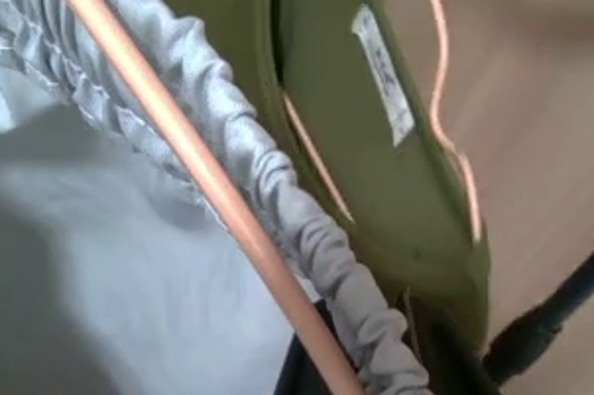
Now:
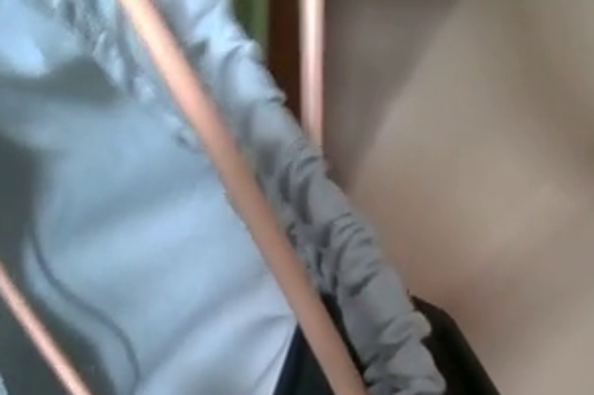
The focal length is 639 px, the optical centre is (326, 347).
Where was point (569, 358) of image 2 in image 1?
[510, 159]
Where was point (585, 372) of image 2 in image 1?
[523, 169]
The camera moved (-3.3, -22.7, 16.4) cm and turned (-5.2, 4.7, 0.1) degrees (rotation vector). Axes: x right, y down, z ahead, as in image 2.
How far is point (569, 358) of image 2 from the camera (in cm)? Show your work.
Same point in image 1: (510, 159)
Lens distortion: small
Corrected for the turn = (510, 159) rotated by (5.2, -4.7, -0.1) degrees = (459, 98)
Disparity in y = 98 - 358 = -260 px
Pixels from centre = 98 - 347 = -249 px
Depth = (focal length * move down - pixels from centre * move ahead) / disparity = (639 * (-22.7) - (-249) * 16.4) / (-260) = (-14505.3 - (-4083.6)) / (-260) = -10421.7 / (-260) = 40.1 cm
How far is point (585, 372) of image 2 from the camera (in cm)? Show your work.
Same point in image 1: (523, 169)
Lens distortion: small
Corrected for the turn = (523, 169) rotated by (5.2, -4.7, -0.1) degrees = (471, 109)
Disparity in y = 109 - 372 = -263 px
Pixels from centre = 109 - 347 = -238 px
Depth = (focal length * move down - pixels from centre * move ahead) / disparity = (639 * (-22.7) - (-238) * 16.4) / (-263) = (-14505.3 - (-3903.2)) / (-263) = -10602.1 / (-263) = 40.3 cm
